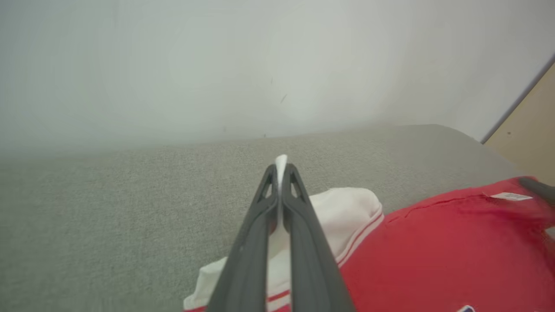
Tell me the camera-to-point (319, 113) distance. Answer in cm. 50.6
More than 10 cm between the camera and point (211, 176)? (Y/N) Y
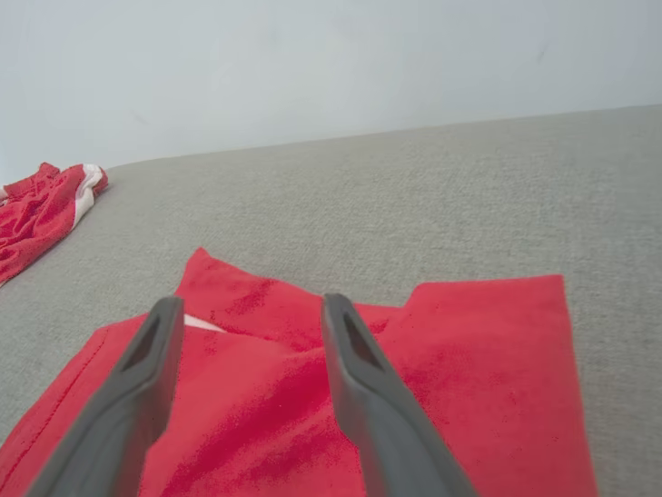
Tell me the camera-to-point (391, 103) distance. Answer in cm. 55.4
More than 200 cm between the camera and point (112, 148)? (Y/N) N
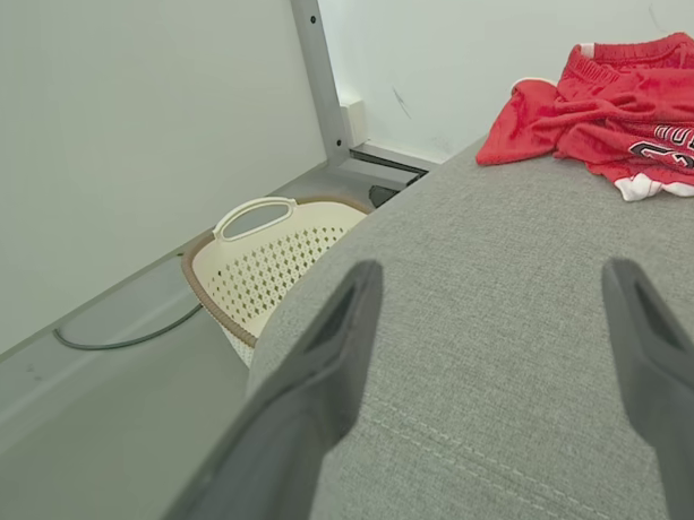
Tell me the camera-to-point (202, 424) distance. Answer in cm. 71.1
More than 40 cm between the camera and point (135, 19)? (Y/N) Y
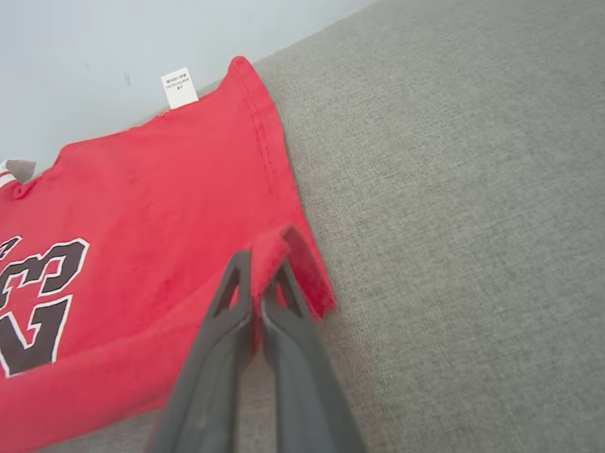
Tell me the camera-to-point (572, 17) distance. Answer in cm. 23.5
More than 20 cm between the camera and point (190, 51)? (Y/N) Y
